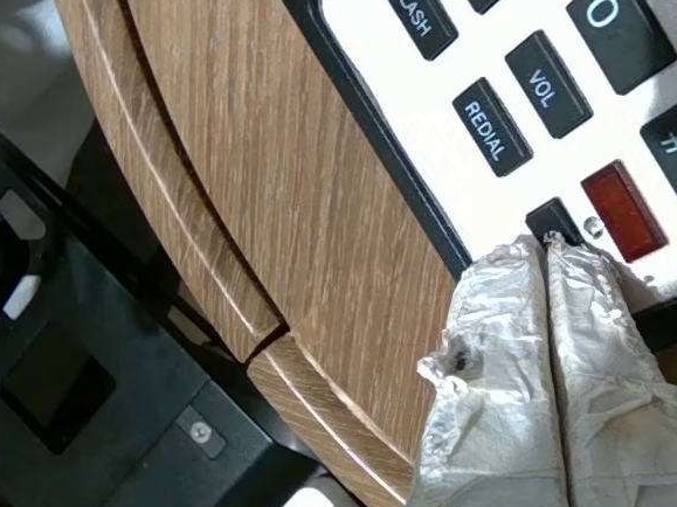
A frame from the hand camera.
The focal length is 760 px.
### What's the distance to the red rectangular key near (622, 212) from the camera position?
The red rectangular key near (622, 212) lies at roughly 11.0 centimetres from the camera.

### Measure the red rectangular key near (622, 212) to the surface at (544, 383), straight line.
The distance of the red rectangular key near (622, 212) from the surface at (544, 383) is about 3.6 centimetres.

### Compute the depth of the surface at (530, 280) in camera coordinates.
The range from the camera to the surface at (530, 280) is 10.8 centimetres.

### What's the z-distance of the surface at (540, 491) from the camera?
In camera coordinates, the surface at (540, 491) has a depth of 7.6 centimetres.

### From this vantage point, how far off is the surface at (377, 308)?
The surface at (377, 308) has a depth from the camera of 19.1 centimetres.

